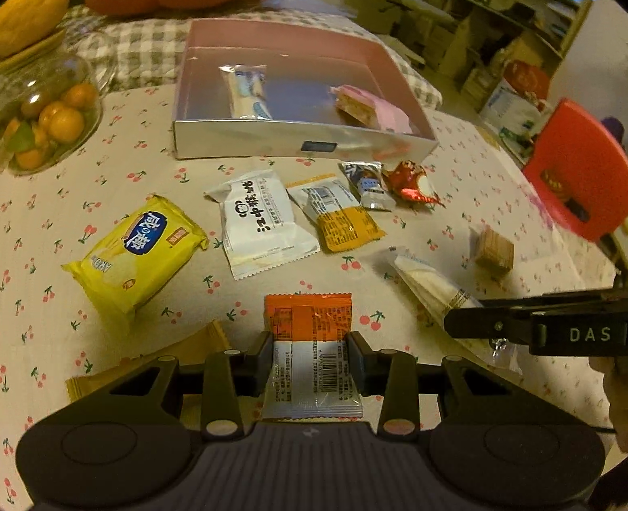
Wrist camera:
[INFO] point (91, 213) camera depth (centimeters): 18.6
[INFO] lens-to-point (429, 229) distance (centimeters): 25.6
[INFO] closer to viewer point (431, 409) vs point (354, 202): point (431, 409)
